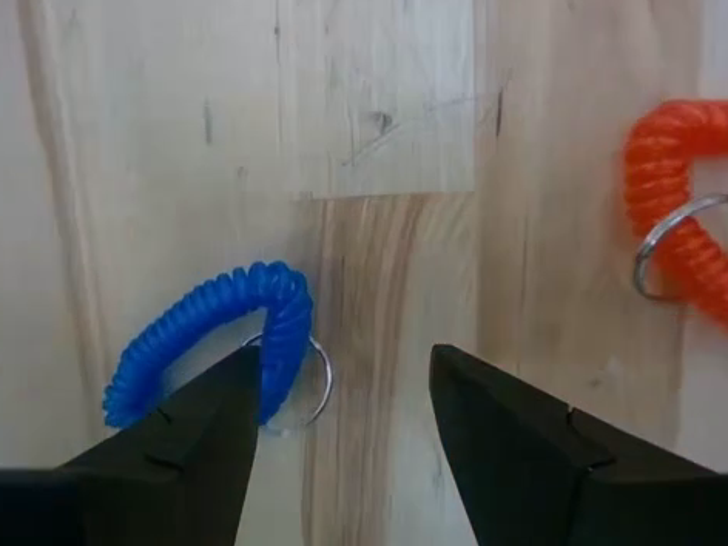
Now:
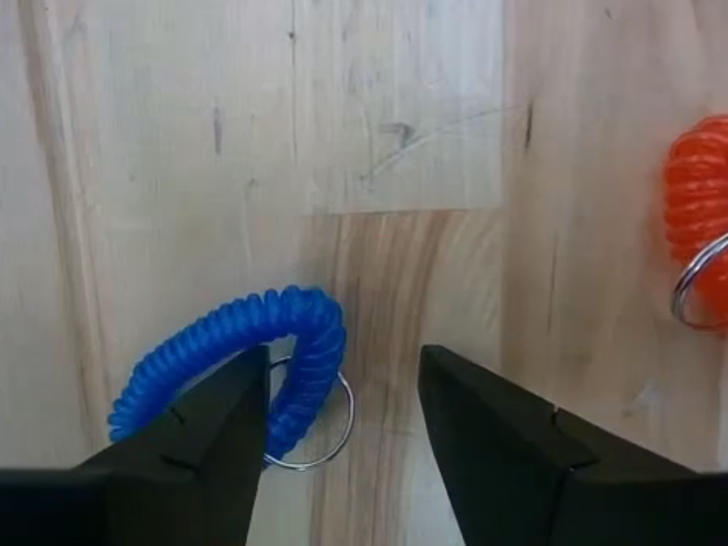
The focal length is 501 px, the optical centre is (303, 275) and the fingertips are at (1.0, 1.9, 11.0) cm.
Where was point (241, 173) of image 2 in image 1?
[230, 162]
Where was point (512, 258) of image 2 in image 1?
[486, 237]
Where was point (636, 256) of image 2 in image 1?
[599, 233]
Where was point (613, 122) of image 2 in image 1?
[577, 108]
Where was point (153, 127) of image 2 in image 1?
[148, 119]
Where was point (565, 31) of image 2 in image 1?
[533, 24]
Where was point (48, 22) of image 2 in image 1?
[46, 20]
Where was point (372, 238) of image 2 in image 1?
[354, 220]
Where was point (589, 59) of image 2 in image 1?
[555, 50]
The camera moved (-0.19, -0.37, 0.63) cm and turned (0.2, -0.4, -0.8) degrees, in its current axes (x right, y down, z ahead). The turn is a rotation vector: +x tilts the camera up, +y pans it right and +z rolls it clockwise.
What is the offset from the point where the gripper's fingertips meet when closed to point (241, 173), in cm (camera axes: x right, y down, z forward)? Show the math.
In image 1: (230, 162)
Lens distortion: small, but the point shifts too little to triangulate reliably
Depth by eye ~ 10.4 cm
Right of the camera = (x - centre x) * depth / focal length = (241 - 303) * 10.4 / 501 = -1.3 cm
Down from the camera = (y - centre y) * depth / focal length = (173 - 275) * 10.4 / 501 = -2.1 cm
From the fingertips = (right, down, depth) - fingertips = (-1.3, -2.1, 10.4) - (1.0, 1.9, 11.0) = (-2.3, -4.0, -0.6) cm
Between the fingers? no
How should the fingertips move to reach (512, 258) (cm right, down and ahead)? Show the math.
In image 1: (486, 237)
Lens distortion: small
Corrected for the turn = (486, 237) rotated by (-0.2, 0.4, 0.8) degrees = (490, 241)
Disparity in x = 490 - 512 = -22 px
Pixels from centre = 490 - 303 = 187 px
Depth = (focal length * move right - pixels from centre * move ahead) / disparity = (501 * (-0.19) - 187 * 0.63) / (-22) = (-95.19 - 117.81) / (-22) = -213 / (-22) = 9.7 cm
Right of the camera = (x - centre x) * depth / focal length = (512 - 303) * 9.7 / 501 = 4.0 cm
Down from the camera = (y - centre y) * depth / focal length = (258 - 275) * 9.7 / 501 = -0.3 cm
From the fingertips = (right, down, depth) - fingertips = (4.0, -0.3, 9.7) - (1.0, 1.9, 11.0) = (3.0, -2.2, -1.3) cm
Between the fingers? no
